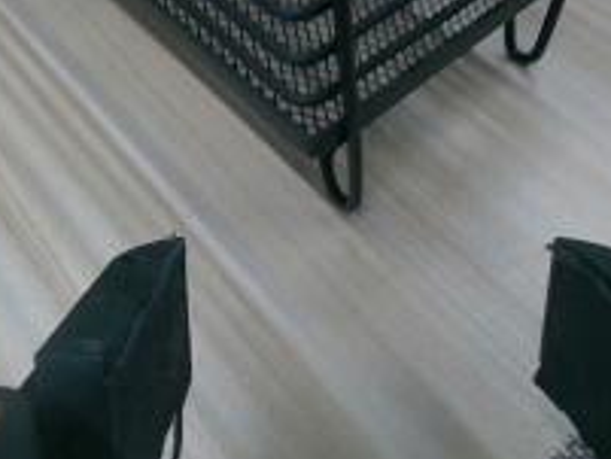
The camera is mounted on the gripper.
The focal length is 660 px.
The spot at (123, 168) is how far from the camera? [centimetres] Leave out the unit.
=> 16.5
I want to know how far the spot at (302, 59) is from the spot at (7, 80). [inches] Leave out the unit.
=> 4.4
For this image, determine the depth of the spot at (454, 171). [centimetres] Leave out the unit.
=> 15.6
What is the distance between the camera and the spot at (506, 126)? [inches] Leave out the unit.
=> 6.3
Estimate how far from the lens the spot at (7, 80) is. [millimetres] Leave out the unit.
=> 185
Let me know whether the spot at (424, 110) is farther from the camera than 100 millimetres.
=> Yes
